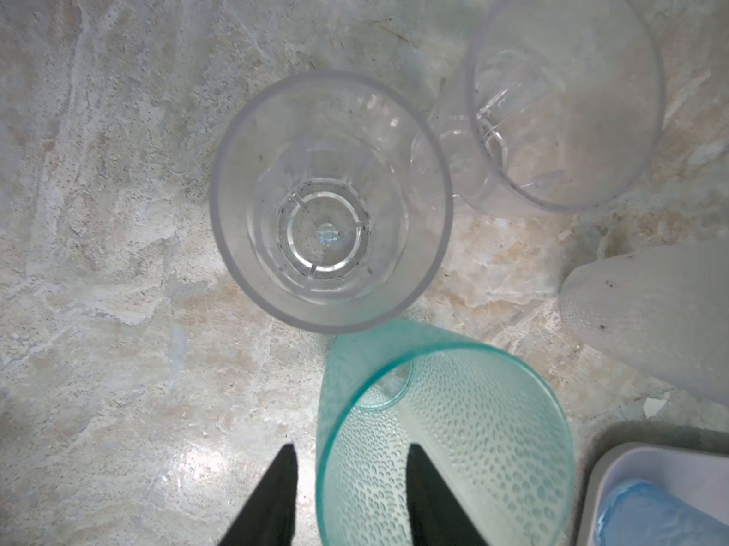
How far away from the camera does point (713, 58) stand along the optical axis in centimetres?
24.6

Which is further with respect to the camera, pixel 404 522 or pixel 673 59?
pixel 673 59

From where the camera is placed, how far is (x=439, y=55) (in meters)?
0.21

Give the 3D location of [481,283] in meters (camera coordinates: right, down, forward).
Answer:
(0.079, 0.007, 0.216)

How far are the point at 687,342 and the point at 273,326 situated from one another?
0.670 ft

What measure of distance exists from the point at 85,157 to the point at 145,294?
0.08 metres

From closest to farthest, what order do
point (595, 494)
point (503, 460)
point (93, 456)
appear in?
1. point (503, 460)
2. point (93, 456)
3. point (595, 494)

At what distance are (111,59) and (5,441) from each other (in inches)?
8.29

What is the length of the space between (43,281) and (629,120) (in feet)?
0.98

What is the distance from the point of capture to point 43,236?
16.7cm

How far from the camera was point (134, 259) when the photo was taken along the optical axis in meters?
0.18

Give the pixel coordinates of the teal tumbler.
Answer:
(466, 428)

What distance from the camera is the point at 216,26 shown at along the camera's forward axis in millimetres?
182

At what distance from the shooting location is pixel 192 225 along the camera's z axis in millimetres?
182

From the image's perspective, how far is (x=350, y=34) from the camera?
197 mm

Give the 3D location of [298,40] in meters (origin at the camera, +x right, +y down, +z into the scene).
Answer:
(-0.040, -0.132, 0.191)

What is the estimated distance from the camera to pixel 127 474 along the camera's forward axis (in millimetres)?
177

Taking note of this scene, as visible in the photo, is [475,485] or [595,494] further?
[595,494]
